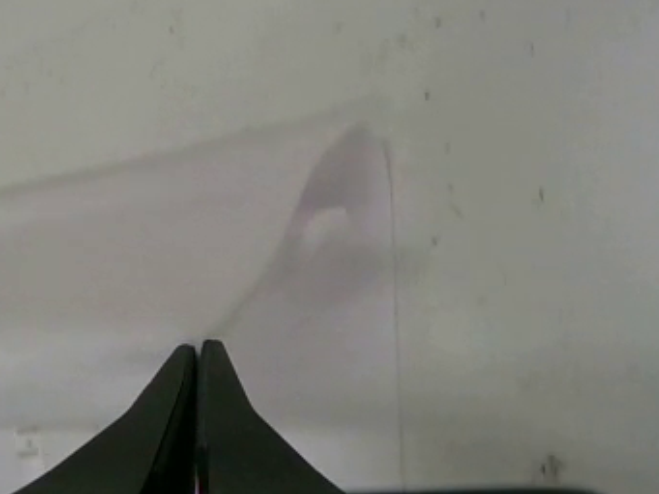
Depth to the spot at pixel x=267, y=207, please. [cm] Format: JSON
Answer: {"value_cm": 27.8}
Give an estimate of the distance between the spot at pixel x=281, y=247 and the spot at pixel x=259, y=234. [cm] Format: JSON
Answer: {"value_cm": 1.0}
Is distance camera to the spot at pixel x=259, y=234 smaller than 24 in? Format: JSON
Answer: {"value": true}
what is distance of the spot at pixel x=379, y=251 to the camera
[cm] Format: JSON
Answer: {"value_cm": 25.7}
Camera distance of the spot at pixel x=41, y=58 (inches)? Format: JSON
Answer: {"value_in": 13.8}
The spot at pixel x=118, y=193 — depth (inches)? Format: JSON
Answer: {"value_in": 12.5}
